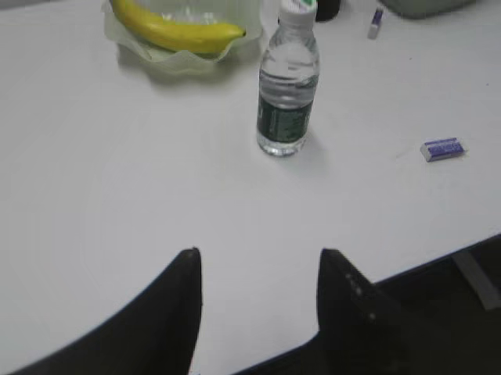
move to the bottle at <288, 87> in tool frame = 32 mm to the right, 18 mm up, 269 mm forward
